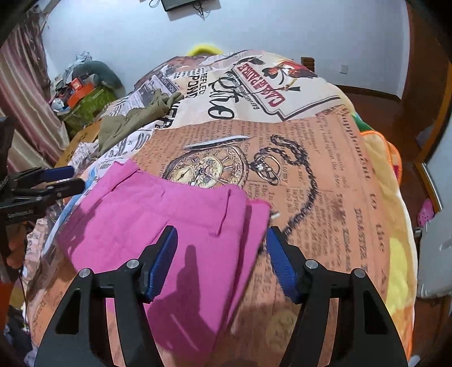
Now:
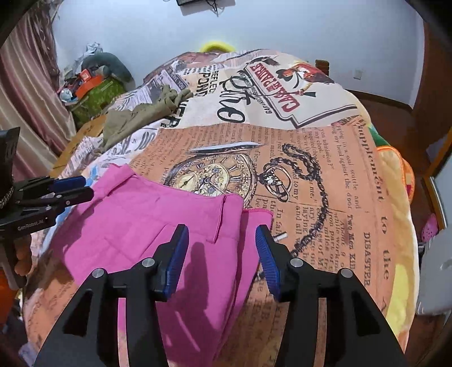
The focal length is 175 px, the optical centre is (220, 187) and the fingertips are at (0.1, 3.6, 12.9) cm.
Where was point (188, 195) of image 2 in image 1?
[190, 188]
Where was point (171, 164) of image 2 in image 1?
[168, 160]
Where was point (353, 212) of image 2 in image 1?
[342, 191]
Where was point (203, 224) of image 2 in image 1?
[207, 217]
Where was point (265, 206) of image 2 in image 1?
[257, 190]
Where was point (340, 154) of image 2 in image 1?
[325, 140]
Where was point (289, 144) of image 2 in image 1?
[277, 135]
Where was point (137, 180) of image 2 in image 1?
[141, 175]
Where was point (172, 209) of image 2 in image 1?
[177, 202]
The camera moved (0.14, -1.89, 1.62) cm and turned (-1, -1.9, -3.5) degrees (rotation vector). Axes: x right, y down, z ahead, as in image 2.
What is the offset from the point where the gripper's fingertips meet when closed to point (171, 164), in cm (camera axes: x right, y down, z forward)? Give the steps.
Same point in image 1: (168, 160)
Lens distortion: small
Without the rotation = (168, 160) rotated by (1, 1.9, 3.5) degrees = (176, 154)
Shift in y = 154 - 164 = -10 px
Pixels from centre = 154 - 187 = -33 px
Depth = (focal length × move down - pixels from centre × move ahead) / shift = (175 × (-1.89) - (-33) × 1.62) / (-10) = (-330.75 - (-53.46)) / (-10) = -277.29 / (-10) = 27.7 cm
Right of the camera ≈ -8.1 cm
Down from the camera ≈ -3.8 cm
From the fingertips = (right, down, depth) - fingertips = (-8.1, -3.8, 27.7) - (0.1, 3.6, 12.9) = (-8.2, -7.4, 14.8) cm
If I closed now, would that point be between the fingertips? no
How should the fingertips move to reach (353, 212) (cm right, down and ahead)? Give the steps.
Same point in image 1: (342, 191)
Lens distortion: too large to triangulate
Depth ≈ 16.9 cm
Right of the camera ≈ 16.5 cm
Down from the camera ≈ 3.1 cm
From the fingertips = (right, down, depth) - fingertips = (16.5, 3.1, 16.9) - (0.1, 3.6, 12.9) = (16.4, -0.5, 4.0) cm
If I closed now, would that point be between the fingertips? no
